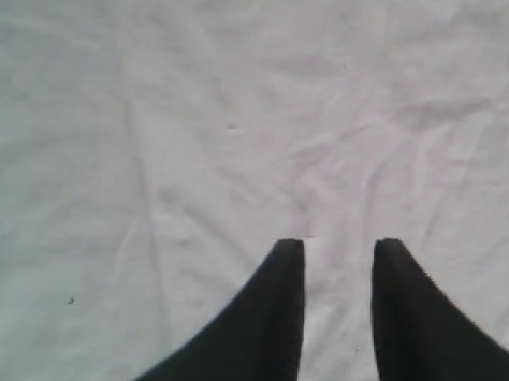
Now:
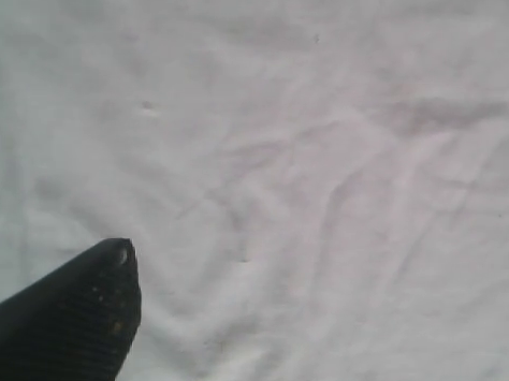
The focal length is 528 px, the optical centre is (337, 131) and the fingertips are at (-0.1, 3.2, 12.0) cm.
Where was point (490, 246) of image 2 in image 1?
[491, 209]
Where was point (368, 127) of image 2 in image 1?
[388, 126]
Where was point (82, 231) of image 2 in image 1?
[193, 225]
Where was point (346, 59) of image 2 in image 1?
[367, 78]
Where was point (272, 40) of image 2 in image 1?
[313, 70]
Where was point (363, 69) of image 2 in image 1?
[380, 84]
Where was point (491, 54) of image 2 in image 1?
[469, 64]
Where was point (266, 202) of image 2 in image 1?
[321, 190]
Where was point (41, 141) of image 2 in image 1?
[161, 160]
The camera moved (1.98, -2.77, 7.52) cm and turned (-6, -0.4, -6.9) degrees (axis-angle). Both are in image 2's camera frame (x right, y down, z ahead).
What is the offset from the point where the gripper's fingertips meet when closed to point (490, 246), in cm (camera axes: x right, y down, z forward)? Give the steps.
In image 1: (491, 209)
Lens distortion: small
Corrected for the turn = (491, 209) rotated by (6, 0.4, 6.9) degrees = (486, 171)
Disparity in y = 171 − 246 = -75 px
Pixels from centre = 171 − 131 = 40 px
Depth = (focal length × move down − pixels from centre × move ahead) ÷ disparity = (528 × (-2.77) − 40 × 7.52) ÷ (-75) = (-1462.56 − 300.8) ÷ (-75) = -1763.36 ÷ (-75) = 23.5 cm
Right of the camera = (x − centre x) × depth ÷ focal length = (490 − 337) × 23.5 ÷ 528 = 6.8 cm
Down from the camera = (y − centre y) × depth ÷ focal length = (246 − 131) × 23.5 ÷ 528 = 5.1 cm
From the fingertips = (right, down, depth) − fingertips = (6.8, 5.1, 23.5) − (-0.1, 3.2, 12.0) = (6.9, 1.9, 11.5) cm
Is that point where the fingertips would close? no
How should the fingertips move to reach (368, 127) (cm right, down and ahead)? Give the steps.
In image 1: (388, 126)
Lens distortion: small
Corrected for the turn = (388, 126) rotated by (6, 0.4, 6.9) degrees = (396, 77)
Disparity in y = 77 − 127 = -50 px
Pixels from centre = 77 − 131 = -54 px
Depth = (focal length × move down − pixels from centre × move ahead) ÷ disparity = (528 × (-2.77) − (-54) × 7.52) ÷ (-50) = (-1462.56 − (-406.08)) ÷ (-50) = -1056.48 ÷ (-50) = 21.1 cm
Right of the camera = (x − centre x) × depth ÷ focal length = (368 − 337) × 21.1 ÷ 528 = 1.2 cm
Down from the camera = (y − centre y) × depth ÷ focal length = (127 − 131) × 21.1 ÷ 528 = -0.2 cm
From the fingertips = (right, down, depth) − fingertips = (1.2, -0.2, 21.1) − (-0.1, 3.2, 12.0) = (1.3, -3.4, 9.1) cm
Is that point where the fingertips would close? no
